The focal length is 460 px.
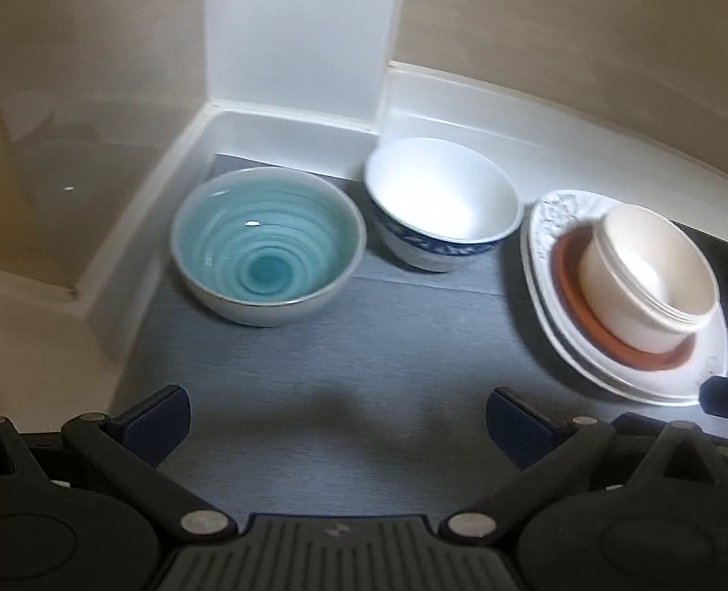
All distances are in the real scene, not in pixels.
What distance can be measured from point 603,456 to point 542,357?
244mm

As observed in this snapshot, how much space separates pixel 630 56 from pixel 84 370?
603mm

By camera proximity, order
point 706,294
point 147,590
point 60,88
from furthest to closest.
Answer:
1. point 706,294
2. point 60,88
3. point 147,590

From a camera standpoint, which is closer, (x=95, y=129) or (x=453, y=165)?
(x=95, y=129)

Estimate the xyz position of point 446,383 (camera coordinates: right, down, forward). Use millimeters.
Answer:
(54, 58, 290)

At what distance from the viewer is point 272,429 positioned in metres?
0.25

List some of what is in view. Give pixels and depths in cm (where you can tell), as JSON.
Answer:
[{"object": "blue band", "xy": [441, 245]}, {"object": "teal-glazed bowl", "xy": [265, 255], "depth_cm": 32.5}, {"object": "brown plate", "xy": [574, 294], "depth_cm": 32.2}, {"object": "grey mat", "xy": [353, 349], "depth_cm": 29.6}]

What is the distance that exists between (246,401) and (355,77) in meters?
0.26

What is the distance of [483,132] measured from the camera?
499mm

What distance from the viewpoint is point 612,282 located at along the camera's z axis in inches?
11.43

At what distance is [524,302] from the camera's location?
342 mm

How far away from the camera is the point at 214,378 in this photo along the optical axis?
26.7 centimetres

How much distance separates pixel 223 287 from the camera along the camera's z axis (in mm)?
298

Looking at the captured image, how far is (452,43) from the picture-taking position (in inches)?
17.11

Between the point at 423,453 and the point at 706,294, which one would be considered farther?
the point at 706,294

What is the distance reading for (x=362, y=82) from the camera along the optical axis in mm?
343

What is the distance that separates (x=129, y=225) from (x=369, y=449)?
20.7cm

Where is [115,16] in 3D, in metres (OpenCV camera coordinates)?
(-0.136, -0.154, 0.188)
